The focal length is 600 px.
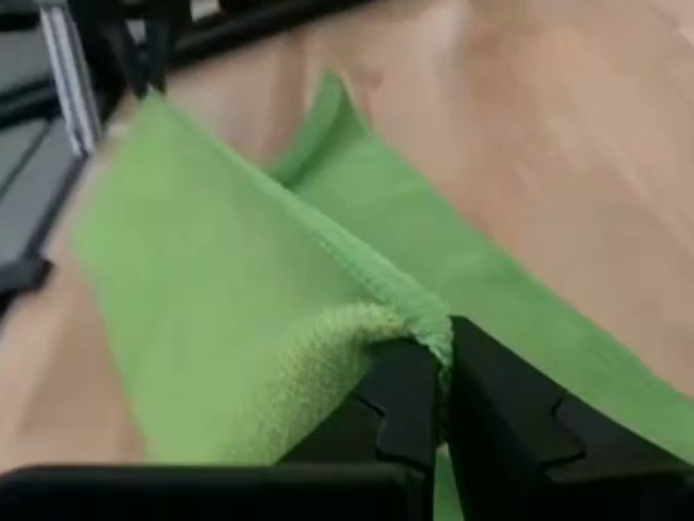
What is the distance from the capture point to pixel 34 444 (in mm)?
274

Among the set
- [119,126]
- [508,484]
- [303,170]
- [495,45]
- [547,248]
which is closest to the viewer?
[508,484]

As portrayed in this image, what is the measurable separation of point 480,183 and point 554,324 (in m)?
0.099

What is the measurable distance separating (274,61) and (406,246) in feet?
0.938

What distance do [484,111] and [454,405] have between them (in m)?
0.281

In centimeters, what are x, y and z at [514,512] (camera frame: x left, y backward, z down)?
(-1.9, -6.6, 2.8)

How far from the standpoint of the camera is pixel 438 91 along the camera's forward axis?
37.5 cm

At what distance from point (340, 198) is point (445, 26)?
199 mm

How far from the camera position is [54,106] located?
1.896 feet

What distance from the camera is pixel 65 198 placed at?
0.442 m

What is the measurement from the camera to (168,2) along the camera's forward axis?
37.7 cm

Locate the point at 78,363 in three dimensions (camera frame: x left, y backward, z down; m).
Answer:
(0.133, -0.305, 0.051)

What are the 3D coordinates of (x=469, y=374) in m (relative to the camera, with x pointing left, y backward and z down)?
(-0.017, -0.082, 0.016)

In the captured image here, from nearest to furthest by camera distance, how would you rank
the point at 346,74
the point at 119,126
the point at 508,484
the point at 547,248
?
1. the point at 508,484
2. the point at 547,248
3. the point at 346,74
4. the point at 119,126

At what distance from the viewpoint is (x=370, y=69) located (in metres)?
0.428

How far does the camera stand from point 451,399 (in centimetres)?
9.0

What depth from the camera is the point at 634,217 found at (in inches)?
9.72

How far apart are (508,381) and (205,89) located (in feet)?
1.558

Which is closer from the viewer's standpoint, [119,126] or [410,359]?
[410,359]

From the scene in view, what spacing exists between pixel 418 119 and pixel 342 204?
8.3 centimetres

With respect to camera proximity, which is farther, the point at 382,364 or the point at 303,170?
the point at 303,170

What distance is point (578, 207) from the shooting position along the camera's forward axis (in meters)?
0.262

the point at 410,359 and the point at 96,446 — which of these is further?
the point at 96,446
